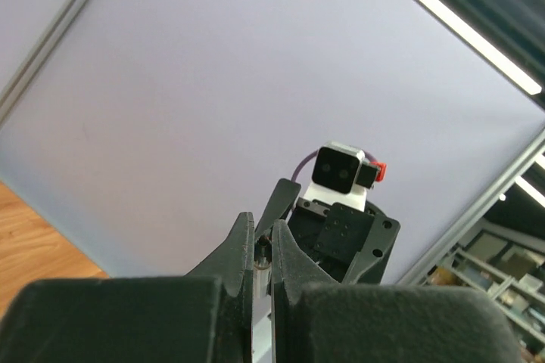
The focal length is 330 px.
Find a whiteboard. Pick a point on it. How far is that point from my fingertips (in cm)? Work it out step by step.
Where the fingertips would meet: pixel (264, 225), depth ≈ 14.9 cm
Whiteboard: pixel (190, 94), depth ≈ 77.5 cm
Ahead = object depth - fingertip depth = 77.5 - 14.9 = 62.6 cm
Right of the fingertips ≈ -17.9 cm
Down from the fingertips ≈ -23.4 cm
Total distance = √(ahead² + right² + down²) = √(62.6² + (-17.9)² + (-23.4)²) = 69.2 cm
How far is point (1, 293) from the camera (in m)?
0.536
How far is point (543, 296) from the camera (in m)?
3.867
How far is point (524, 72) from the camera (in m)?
2.162
